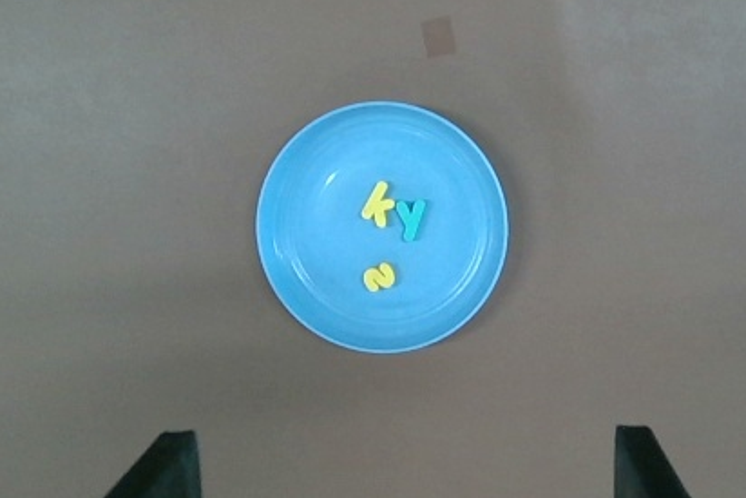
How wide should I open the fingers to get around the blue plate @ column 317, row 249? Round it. 20 centimetres.
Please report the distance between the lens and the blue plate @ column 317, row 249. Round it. 57 centimetres.
